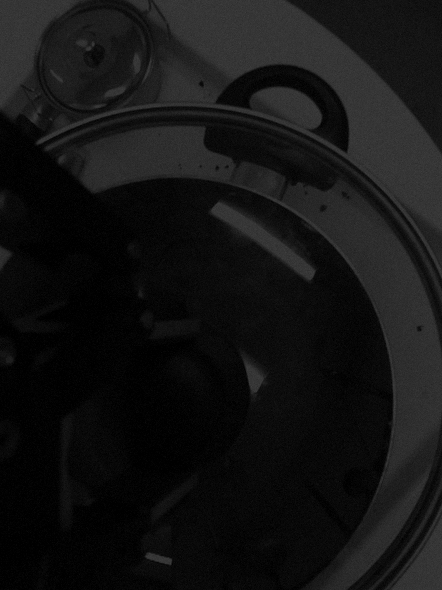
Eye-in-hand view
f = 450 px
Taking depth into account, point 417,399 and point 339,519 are 0.16 m apart.
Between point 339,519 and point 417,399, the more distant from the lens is point 417,399.
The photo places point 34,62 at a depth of 0.37 m.
